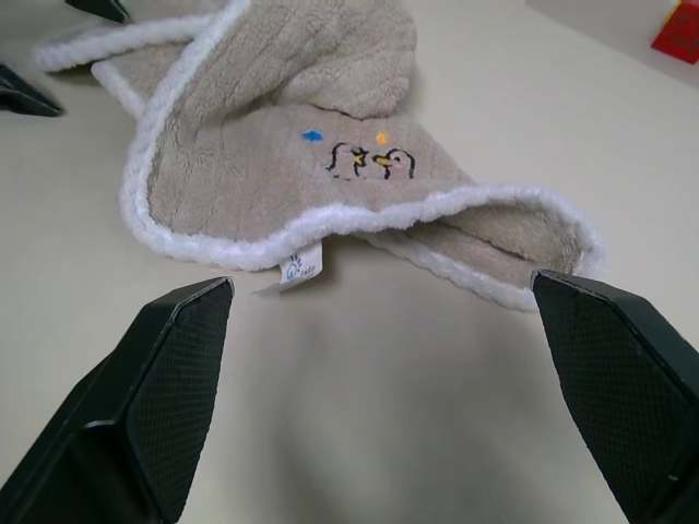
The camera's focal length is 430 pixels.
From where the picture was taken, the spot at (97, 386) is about 6.0 centimetres away.
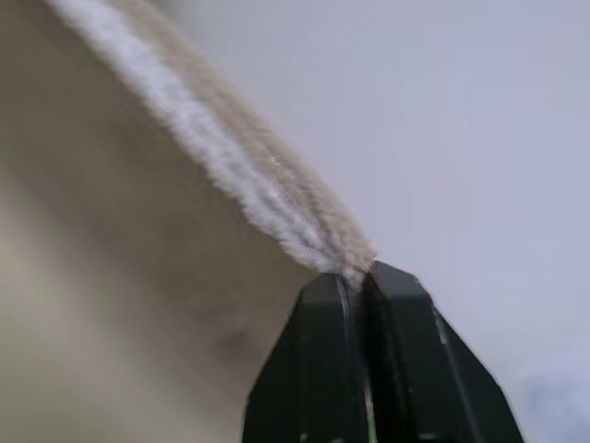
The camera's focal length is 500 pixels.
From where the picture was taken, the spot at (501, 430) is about 6.0 centimetres away.
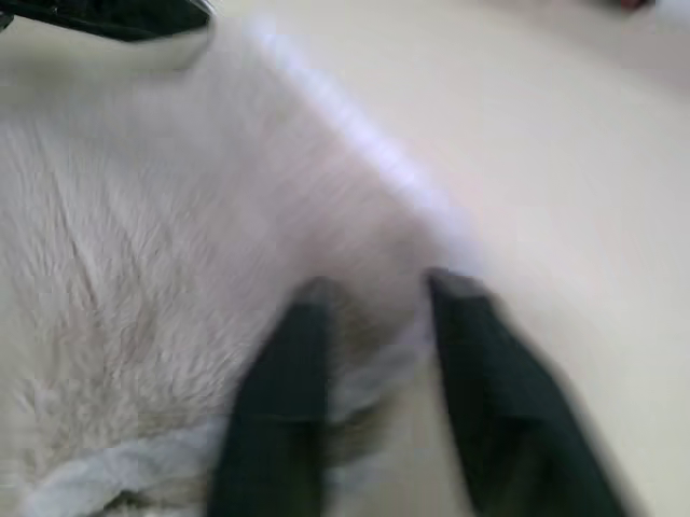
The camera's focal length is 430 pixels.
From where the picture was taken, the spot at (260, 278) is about 10.5 centimetres away.
